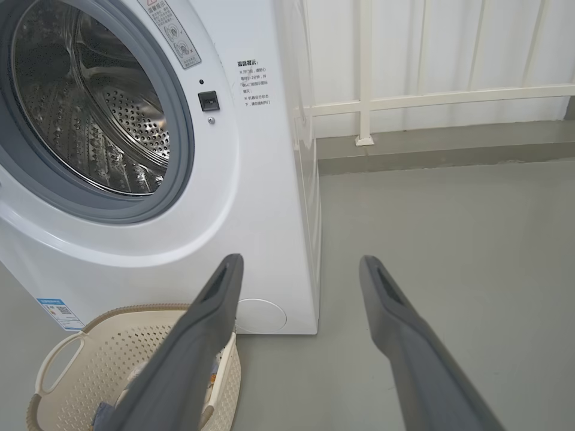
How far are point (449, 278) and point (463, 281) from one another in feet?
0.087

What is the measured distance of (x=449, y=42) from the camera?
3.128 feet

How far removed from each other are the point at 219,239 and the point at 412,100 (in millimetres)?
906

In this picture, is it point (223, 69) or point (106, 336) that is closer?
point (223, 69)

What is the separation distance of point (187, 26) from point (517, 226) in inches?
32.70

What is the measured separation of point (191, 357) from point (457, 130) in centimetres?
130.9

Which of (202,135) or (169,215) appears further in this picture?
(169,215)

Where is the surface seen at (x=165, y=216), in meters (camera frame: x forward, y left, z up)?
(0.447, 0.183, -0.002)

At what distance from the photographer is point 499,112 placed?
3.620 feet

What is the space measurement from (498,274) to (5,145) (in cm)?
89.5

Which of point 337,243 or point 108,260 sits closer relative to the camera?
point 108,260

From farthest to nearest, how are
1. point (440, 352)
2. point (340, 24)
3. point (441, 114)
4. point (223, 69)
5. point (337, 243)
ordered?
1. point (441, 114)
2. point (340, 24)
3. point (337, 243)
4. point (223, 69)
5. point (440, 352)

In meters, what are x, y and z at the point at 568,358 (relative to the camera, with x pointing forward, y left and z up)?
(0.454, -0.447, -0.229)

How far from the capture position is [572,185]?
833 millimetres

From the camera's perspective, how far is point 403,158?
1.049m

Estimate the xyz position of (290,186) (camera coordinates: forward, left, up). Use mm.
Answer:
(372, -4, 36)

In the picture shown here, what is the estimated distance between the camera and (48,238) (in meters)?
0.489

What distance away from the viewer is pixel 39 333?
2.208ft

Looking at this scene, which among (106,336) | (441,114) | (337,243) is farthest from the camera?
(441,114)

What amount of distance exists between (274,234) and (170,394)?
361 mm

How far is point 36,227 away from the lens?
0.484 m

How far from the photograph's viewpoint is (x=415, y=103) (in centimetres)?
103.2

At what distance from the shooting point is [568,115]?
3.480 ft
